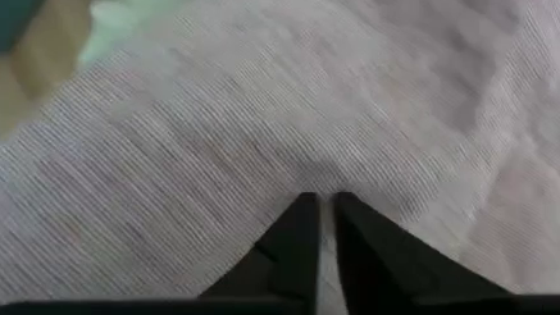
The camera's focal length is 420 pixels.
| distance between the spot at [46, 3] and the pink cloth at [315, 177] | 327 mm |
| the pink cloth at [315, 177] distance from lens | 114 mm |
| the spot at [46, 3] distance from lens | 338 mm |
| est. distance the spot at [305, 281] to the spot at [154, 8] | 273 mm |
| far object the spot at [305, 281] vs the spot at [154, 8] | The spot at [154, 8] |
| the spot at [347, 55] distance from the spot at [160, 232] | 72 mm |
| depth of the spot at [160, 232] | 107 mm |
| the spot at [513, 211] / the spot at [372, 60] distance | 69 mm |
